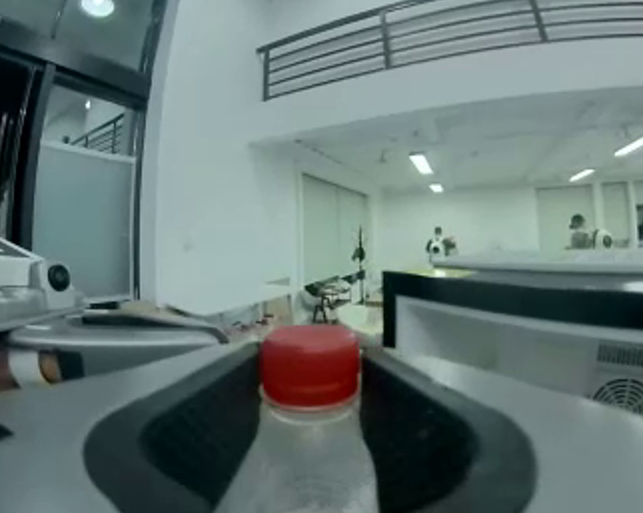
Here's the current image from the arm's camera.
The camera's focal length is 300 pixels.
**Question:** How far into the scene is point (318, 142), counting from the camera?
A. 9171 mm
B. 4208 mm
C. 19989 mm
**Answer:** B. 4208 mm

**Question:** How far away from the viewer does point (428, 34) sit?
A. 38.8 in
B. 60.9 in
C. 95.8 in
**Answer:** C. 95.8 in

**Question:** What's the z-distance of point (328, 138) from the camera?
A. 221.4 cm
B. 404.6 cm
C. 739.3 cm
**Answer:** B. 404.6 cm

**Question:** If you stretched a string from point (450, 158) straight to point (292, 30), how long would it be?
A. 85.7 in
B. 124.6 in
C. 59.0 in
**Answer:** B. 124.6 in

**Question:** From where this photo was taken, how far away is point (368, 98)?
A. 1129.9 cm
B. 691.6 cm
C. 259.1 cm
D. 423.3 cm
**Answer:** C. 259.1 cm

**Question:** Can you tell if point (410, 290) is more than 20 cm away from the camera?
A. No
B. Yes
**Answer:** B. Yes

